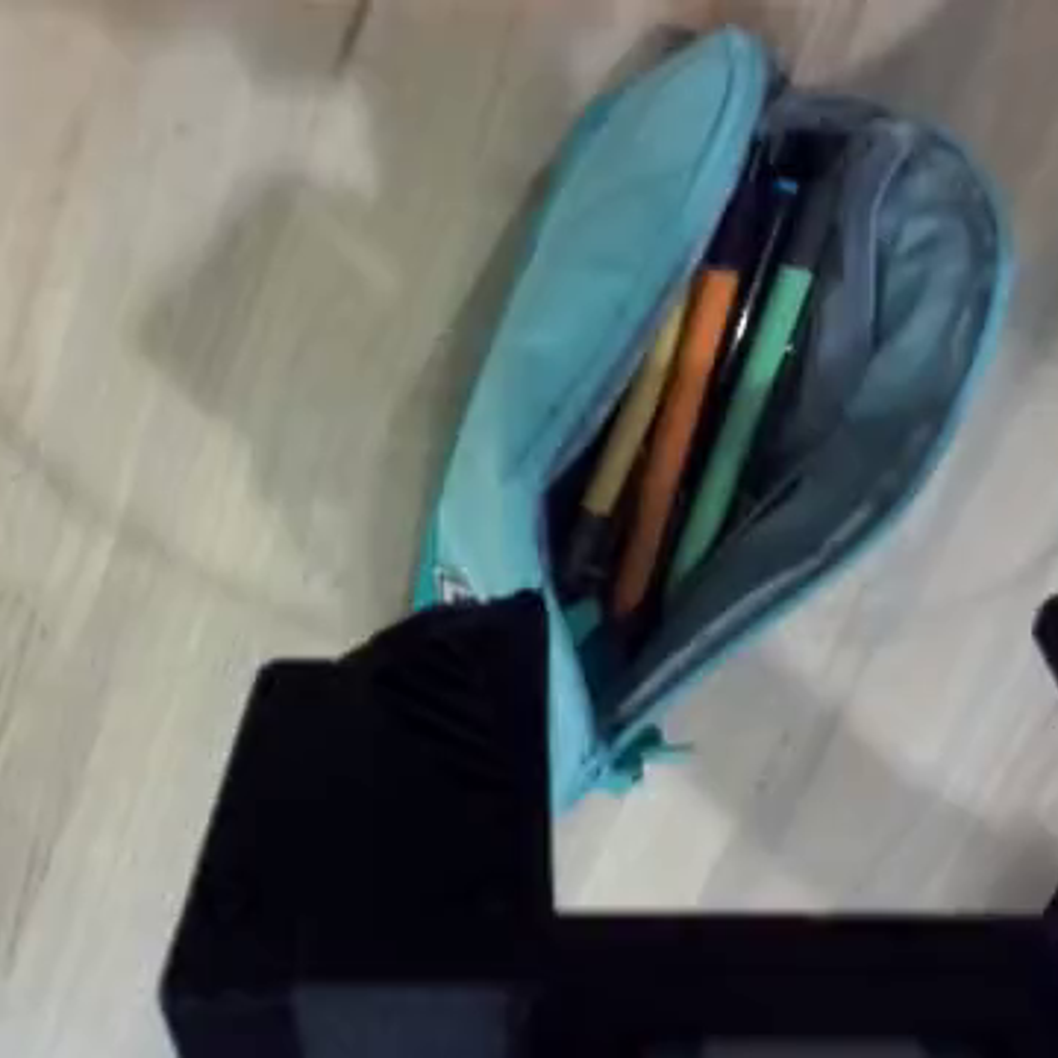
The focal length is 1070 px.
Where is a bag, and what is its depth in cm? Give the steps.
Pixel: (918, 263)
Endpoints: (492, 341), (879, 534)
Apparent size = sqrt((879 - 492)**2 + (534 - 341)**2) = 432 px
True size ~ 11.2 cm
Depth = focal length * true size / apparent size = 1070 * 11.2 / 432 = 27.7 cm
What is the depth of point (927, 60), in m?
0.33
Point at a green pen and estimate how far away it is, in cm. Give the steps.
Pixel: (792, 280)
Endpoints: (681, 584), (833, 170)
Apparent size = sqrt((833 - 681)**2 + (584 - 170)**2) = 441 px
True size ~ 12.7 cm
Depth = focal length * true size / apparent size = 1070 * 12.7 / 441 = 30.8 cm
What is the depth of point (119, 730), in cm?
35.4
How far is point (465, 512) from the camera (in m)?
0.29
